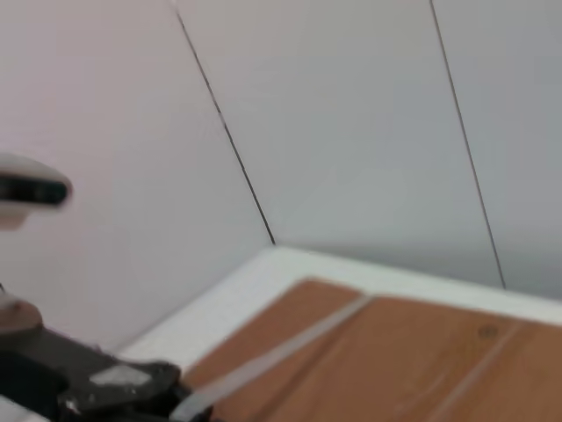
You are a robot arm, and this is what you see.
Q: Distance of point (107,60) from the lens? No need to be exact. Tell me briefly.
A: The photo places point (107,60) at a depth of 81 centimetres.
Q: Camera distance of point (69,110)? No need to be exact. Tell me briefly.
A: The distance between the lens and point (69,110) is 78 centimetres.
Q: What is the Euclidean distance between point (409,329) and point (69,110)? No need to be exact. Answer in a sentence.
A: Taking depth into account, point (409,329) and point (69,110) are 57 centimetres apart.
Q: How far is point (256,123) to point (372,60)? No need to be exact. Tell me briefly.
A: As the crow flies, point (256,123) to point (372,60) is 27 centimetres.
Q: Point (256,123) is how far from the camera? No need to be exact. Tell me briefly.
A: Point (256,123) sits 87 centimetres from the camera.
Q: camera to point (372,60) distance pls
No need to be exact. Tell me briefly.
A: Point (372,60) appears at a camera distance of 66 centimetres.
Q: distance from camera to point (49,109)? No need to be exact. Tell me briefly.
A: The distance from the camera to point (49,109) is 76 centimetres.
